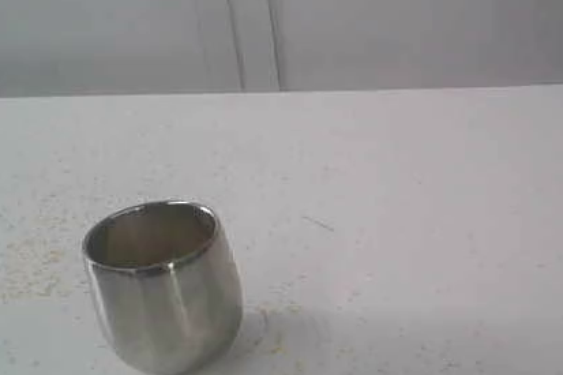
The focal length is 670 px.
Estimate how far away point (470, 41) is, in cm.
100.7
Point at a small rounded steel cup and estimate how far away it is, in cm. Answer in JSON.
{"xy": [166, 287], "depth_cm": 32.5}
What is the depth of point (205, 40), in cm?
103.7
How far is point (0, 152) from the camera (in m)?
0.627
